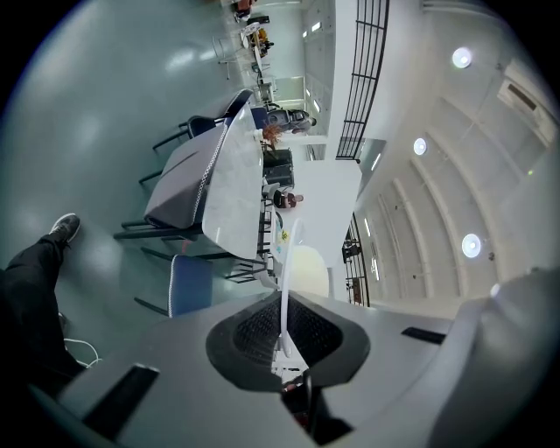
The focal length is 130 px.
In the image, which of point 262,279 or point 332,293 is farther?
point 332,293

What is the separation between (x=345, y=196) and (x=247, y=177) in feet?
13.161

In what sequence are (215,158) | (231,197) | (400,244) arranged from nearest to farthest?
(215,158) < (231,197) < (400,244)

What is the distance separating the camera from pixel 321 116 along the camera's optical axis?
4101 mm

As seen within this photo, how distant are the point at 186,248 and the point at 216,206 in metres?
0.969

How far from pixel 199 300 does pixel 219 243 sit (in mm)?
513

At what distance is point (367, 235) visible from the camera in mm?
6978

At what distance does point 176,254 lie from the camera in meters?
0.981

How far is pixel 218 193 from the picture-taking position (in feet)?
1.659

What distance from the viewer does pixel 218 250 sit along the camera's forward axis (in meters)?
1.683

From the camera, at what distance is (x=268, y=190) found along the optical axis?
2.186 meters

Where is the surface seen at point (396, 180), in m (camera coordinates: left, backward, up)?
(-5.468, -4.947, 2.161)

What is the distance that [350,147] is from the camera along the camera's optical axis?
4.369m

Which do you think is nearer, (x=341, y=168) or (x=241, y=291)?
(x=241, y=291)

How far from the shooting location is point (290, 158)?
12.899 ft

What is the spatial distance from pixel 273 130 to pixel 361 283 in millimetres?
5535

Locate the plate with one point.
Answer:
[283, 280]

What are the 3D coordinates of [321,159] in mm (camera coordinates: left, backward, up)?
(-1637, -5014, 2746)
